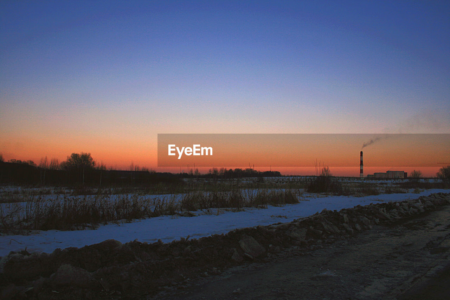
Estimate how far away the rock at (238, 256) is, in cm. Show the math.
Opposite edges: (233, 249), (243, 260)
True size ≈ 26.8 cm
Size in the image = √((243 - 233)² + (260 - 249)²) = 15 px
Focal length ≈ 270 px
Depth = focal length × true size / size in the image = 270 × 26.8 / 15 = 482.4 cm
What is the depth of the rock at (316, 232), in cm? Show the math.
Opposite edges: (309, 228), (322, 235)
True size ≈ 37.3 cm
Size in the image = √((322 - 309)² + (235 - 228)²) = 15 px
Depth = focal length × true size / size in the image = 270 × 37.3 / 15 = 671.4 cm
